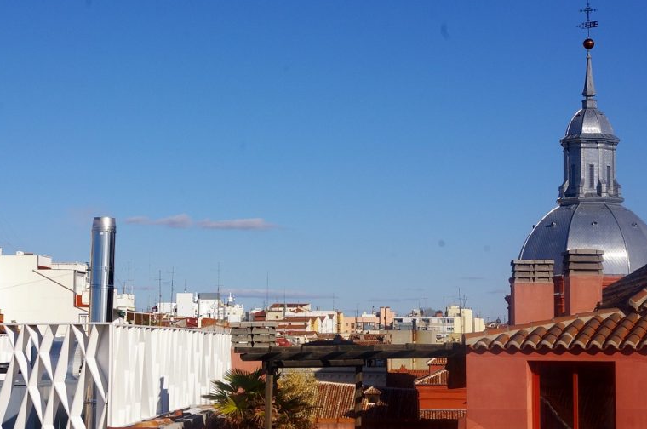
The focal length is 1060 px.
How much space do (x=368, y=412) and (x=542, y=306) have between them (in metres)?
21.1

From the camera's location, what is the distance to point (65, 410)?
69.9ft

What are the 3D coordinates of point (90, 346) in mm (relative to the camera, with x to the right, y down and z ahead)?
(-4708, 2660, 21546)

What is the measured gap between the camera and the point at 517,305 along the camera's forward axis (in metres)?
21.9

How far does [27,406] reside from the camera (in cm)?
2179

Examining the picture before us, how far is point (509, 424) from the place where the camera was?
600 inches

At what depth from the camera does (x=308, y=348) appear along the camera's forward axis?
18216 millimetres

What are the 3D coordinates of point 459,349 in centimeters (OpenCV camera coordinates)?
(220, 219, 1728)

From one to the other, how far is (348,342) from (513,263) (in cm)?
492

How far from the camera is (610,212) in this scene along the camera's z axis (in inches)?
2756

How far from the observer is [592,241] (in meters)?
68.3

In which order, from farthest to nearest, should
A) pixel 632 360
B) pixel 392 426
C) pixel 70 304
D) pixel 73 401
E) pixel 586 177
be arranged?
pixel 586 177 > pixel 70 304 > pixel 392 426 > pixel 73 401 > pixel 632 360

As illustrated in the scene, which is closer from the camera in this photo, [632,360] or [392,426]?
[632,360]

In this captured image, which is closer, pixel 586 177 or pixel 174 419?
pixel 174 419

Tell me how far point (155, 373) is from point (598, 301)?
10935 mm

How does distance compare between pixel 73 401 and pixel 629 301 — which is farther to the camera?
pixel 73 401

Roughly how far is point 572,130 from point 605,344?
2428 inches

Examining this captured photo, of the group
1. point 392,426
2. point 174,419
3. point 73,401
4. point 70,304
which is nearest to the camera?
point 73,401

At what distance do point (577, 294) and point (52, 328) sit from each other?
1087 centimetres

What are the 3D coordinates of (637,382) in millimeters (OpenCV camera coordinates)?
(4265, 2286, 14490)

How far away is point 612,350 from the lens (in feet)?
48.0

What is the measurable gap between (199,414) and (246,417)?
5.78 m

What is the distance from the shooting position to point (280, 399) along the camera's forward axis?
2196 cm
